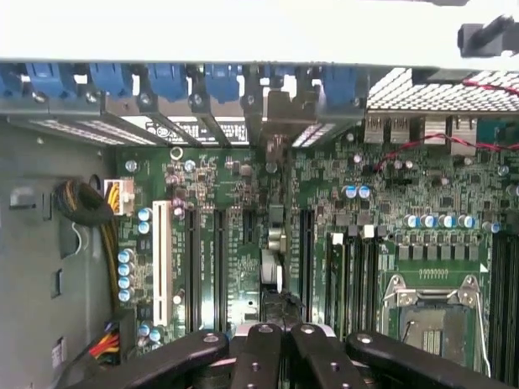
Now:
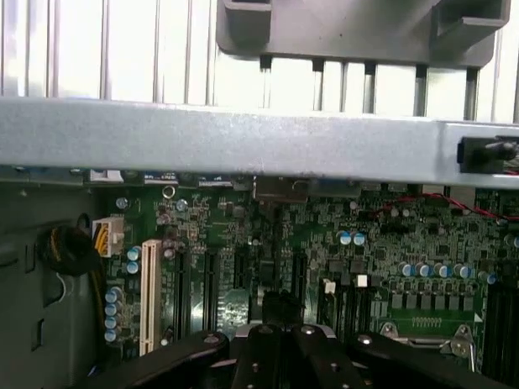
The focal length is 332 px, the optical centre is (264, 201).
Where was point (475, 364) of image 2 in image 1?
[482, 313]
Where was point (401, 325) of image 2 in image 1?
[409, 277]
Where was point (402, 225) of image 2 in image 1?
[406, 179]
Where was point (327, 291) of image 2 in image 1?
[335, 243]
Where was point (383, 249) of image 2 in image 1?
[388, 203]
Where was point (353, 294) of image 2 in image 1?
[361, 246]
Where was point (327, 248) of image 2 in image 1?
[333, 203]
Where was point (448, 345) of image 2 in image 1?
[455, 295]
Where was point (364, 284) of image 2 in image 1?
[371, 234]
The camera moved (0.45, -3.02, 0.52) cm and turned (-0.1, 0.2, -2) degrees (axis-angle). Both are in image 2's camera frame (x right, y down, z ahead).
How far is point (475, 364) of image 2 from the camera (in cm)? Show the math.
Same point in image 1: (482, 313)
Lens distortion: small
Corrected for the turn = (482, 313) rotated by (0.1, -0.2, 2) degrees = (476, 320)
Parallax in y = 320 − 364 = -44 px
Pixels from centre = 320 − 201 = 119 px
Depth = (focal length × move down − pixels from centre × move ahead) ÷ parallax = (332 × (-3.02) − 119 × 0.52) ÷ (-44) = (-1002.64 − 61.88) ÷ (-44) = -1064.52 ÷ (-44) = 24.2 cm
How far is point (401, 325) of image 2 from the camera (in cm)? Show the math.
Same point in image 1: (409, 277)
Lens distortion: small
Corrected for the turn = (409, 277) rotated by (0.1, -0.2, 2) degrees = (405, 281)
Parallax in y = 281 − 325 = -44 px
Pixels from centre = 281 − 201 = 80 px
Depth = (focal length × move down − pixels from centre × move ahead) ÷ parallax = (332 × (-3.02) − 80 × 0.52) ÷ (-44) = (-1002.64 − 41.6) ÷ (-44) = -1044.24 ÷ (-44) = 23.7 cm
